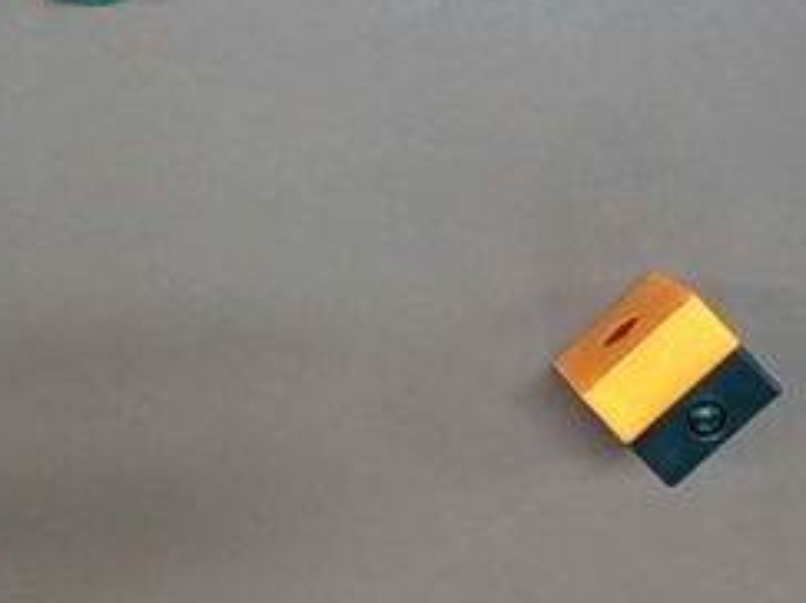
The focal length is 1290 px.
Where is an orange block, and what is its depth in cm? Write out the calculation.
Pixel: (661, 339)
Edges: (588, 406), (704, 302)
Span in pixels = √((704 − 588)² + (406 − 302)²) = 156 px
True span ≈ 7.2 cm
Depth = focal length × true span ÷ span in pixels = 1290 × 7.2 ÷ 156 = 59.5 cm
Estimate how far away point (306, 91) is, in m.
0.66
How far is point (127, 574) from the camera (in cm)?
70.6
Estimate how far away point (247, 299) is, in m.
0.68
